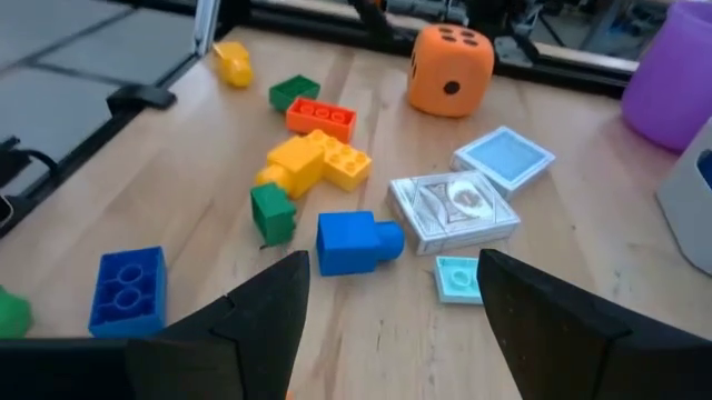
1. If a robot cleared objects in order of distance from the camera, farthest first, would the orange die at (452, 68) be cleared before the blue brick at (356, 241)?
yes
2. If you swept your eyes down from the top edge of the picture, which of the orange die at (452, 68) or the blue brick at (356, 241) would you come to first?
the orange die
